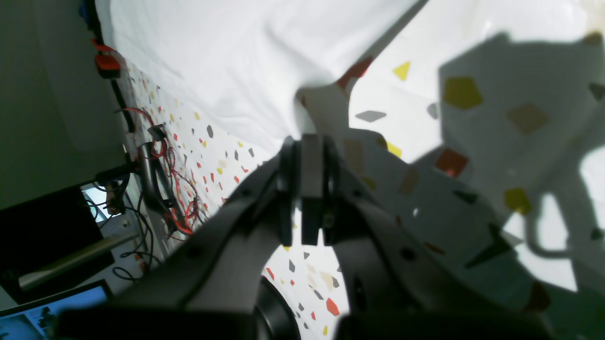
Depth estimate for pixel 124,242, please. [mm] 1101 millimetres
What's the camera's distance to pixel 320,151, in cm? 10.1 centimetres
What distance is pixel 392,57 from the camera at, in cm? 10.4 centimetres
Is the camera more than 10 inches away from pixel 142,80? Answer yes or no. yes
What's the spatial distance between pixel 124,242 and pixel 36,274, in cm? 29.1 centimetres
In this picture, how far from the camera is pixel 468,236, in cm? 10.4 centimetres
